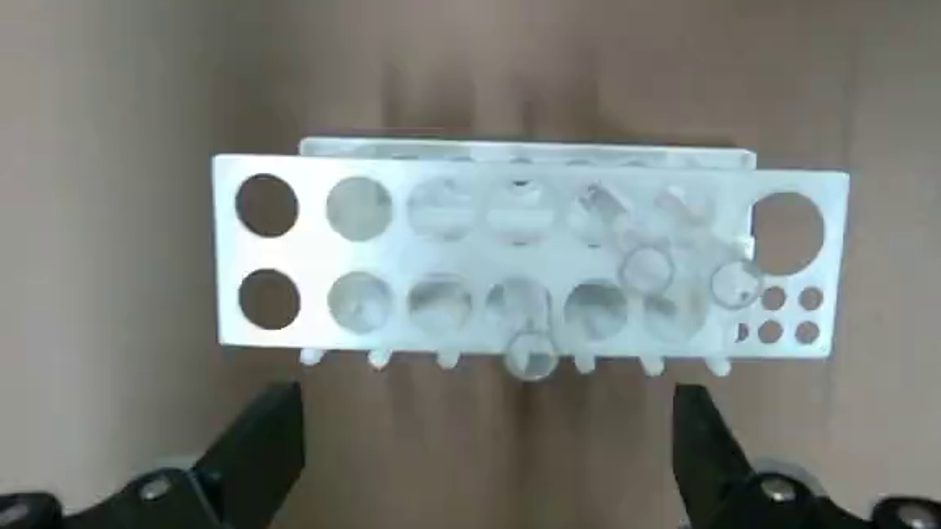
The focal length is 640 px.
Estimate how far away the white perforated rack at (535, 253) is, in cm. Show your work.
True size ≈ 22.1 cm
Edge pixels: (218, 251), (839, 270)
Size in pixels = sqrt((839 - 218)^2 + (270 - 251)^2) = 621 px
Distance from the camera = focal length * true size / size in pixels = 640 * 22.1 / 621 = 22.8 cm
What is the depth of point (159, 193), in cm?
31.6
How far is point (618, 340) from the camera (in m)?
0.229
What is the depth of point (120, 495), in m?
0.094
